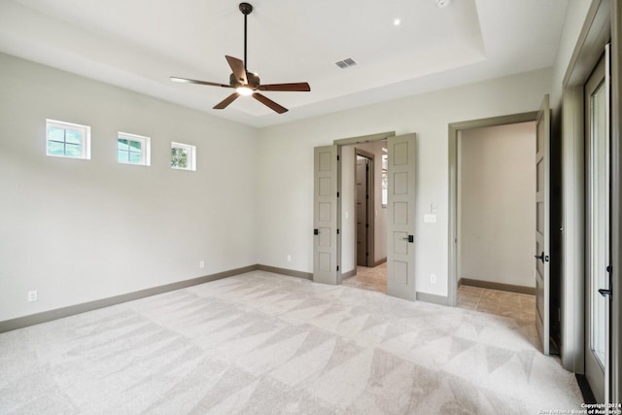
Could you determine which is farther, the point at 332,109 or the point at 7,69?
the point at 332,109

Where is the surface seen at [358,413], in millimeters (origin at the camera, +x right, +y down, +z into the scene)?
(318, 1392, 1916)

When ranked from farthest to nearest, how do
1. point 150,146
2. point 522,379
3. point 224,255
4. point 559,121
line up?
point 224,255 > point 150,146 > point 559,121 > point 522,379

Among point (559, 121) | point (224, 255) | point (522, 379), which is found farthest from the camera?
point (224, 255)

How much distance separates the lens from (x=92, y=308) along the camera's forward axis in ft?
12.4

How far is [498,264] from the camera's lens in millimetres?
4750

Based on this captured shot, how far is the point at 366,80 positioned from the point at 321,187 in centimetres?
195

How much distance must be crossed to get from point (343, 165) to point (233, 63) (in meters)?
3.21

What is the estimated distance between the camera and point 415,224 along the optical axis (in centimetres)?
419

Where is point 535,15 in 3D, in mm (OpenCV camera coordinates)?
(1965, -1688, 2488)

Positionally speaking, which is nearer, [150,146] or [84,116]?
[84,116]

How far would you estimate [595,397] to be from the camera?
6.62ft

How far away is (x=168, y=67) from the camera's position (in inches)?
155

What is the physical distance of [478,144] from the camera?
4902 mm

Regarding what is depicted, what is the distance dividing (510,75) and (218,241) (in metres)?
5.20

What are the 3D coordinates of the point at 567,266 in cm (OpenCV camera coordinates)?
(211, 49, 234)

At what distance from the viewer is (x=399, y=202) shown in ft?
14.2

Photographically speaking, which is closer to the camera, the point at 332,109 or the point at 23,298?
the point at 23,298

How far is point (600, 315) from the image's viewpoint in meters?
2.08

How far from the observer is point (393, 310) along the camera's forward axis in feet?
12.5

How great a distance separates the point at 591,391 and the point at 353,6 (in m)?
3.80

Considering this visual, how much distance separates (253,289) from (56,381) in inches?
106

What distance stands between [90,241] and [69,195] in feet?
2.10
